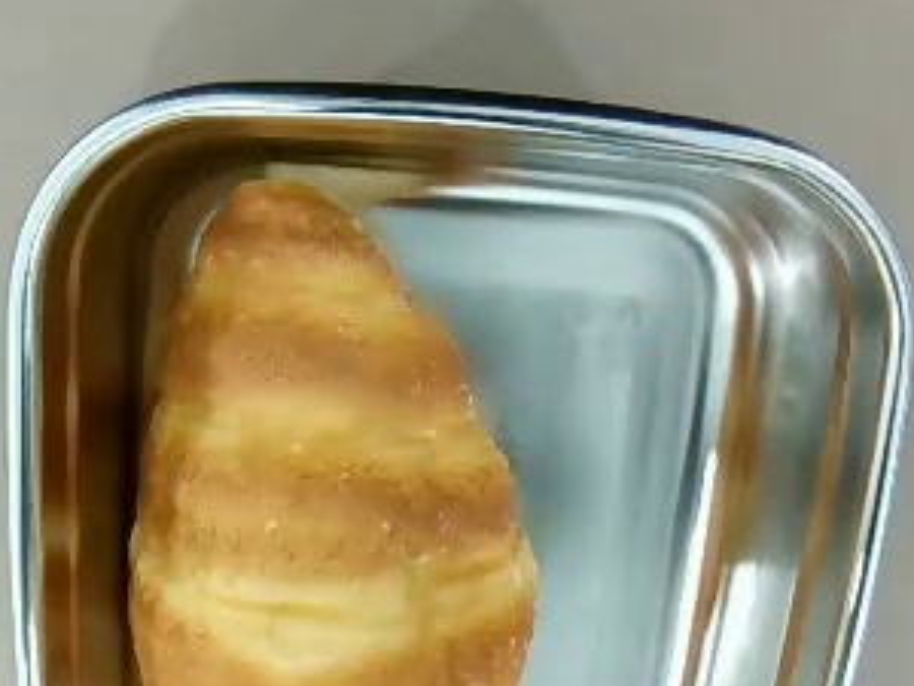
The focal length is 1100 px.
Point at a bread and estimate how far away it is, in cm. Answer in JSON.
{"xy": [336, 562], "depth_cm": 16.4}
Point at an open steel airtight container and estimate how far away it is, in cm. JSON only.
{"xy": [857, 486], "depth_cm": 15.1}
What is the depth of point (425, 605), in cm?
16.8
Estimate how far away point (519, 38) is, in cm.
18.2
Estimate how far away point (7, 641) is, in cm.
22.2
